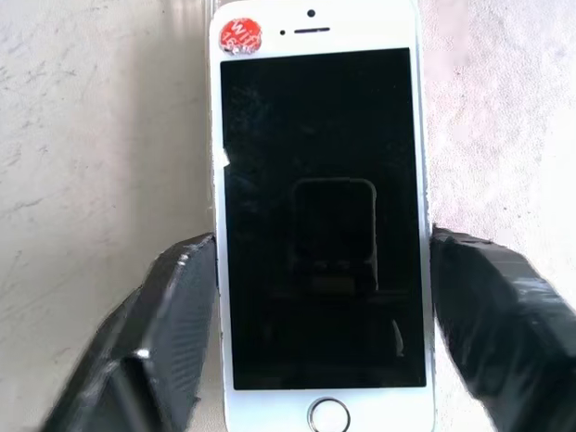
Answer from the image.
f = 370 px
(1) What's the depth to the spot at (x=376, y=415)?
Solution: 9.0 centimetres.
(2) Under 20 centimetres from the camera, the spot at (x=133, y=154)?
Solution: Yes
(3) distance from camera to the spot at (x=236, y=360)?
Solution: The depth is 9.4 centimetres.
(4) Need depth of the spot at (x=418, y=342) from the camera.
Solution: It's roughly 9.1 centimetres from the lens.
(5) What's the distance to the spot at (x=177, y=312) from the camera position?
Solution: It's about 6.9 centimetres away.
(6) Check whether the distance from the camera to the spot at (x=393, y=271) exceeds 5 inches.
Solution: No
